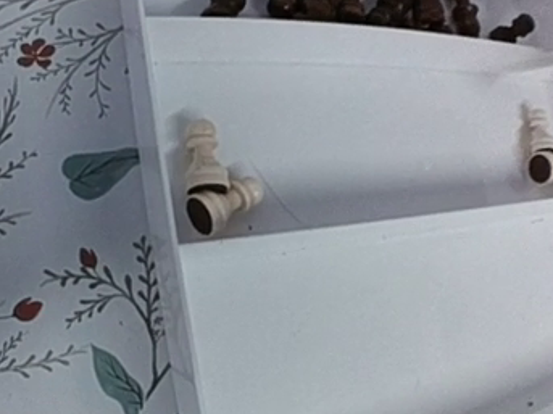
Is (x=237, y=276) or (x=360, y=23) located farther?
(x=360, y=23)

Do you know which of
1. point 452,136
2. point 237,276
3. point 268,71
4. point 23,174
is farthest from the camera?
point 452,136

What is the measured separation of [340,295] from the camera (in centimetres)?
21.4

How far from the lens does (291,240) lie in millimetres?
190

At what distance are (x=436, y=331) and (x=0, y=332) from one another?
17.3 cm

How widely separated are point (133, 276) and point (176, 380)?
0.130ft

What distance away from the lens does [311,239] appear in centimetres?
19.7

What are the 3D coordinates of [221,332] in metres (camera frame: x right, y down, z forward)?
(-0.019, 0.045, 0.192)

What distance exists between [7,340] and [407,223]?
15.4 cm

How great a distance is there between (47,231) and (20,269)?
1.7 centimetres

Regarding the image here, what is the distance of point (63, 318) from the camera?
0.173 m

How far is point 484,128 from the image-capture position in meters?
0.271

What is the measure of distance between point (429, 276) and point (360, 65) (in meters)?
0.100

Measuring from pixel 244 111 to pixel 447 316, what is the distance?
0.407 ft

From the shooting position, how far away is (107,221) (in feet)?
0.614

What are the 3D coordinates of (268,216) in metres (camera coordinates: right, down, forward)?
(-0.003, 0.004, 0.210)

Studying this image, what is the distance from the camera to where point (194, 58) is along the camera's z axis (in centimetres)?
21.2

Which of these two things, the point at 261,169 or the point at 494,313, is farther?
the point at 494,313

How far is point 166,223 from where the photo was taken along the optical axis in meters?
0.165

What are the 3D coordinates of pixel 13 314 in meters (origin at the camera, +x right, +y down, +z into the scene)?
(-0.087, 0.036, 0.166)

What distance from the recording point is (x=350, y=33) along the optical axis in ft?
0.712

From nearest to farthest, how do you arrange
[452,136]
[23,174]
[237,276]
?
[23,174]
[237,276]
[452,136]
